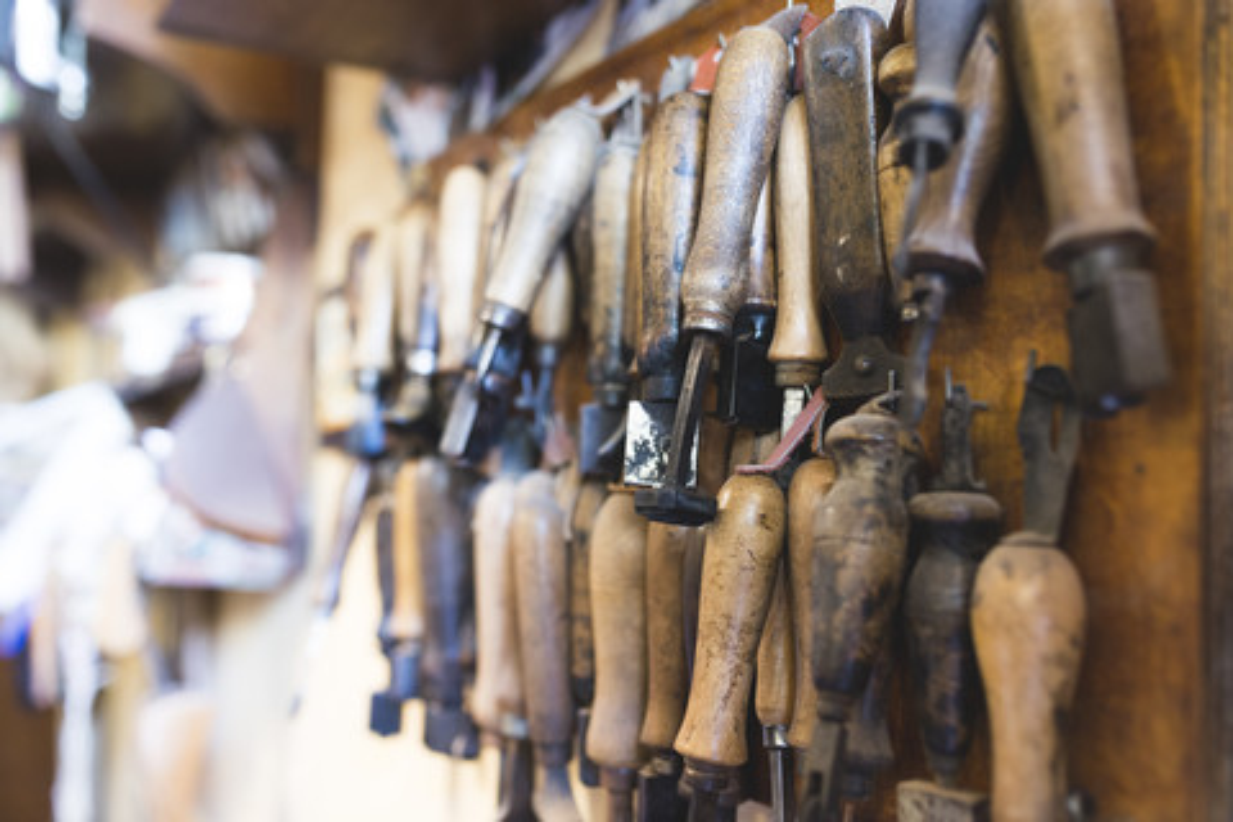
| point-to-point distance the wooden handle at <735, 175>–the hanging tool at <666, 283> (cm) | 4.7 |
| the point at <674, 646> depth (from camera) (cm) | 61.5 |
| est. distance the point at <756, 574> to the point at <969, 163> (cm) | 15.7 |
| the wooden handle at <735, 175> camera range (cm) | 59.1 |
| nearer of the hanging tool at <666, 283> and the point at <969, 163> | point at <969, 163> |
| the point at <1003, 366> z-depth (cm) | 55.6 |
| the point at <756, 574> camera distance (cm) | 56.8 |
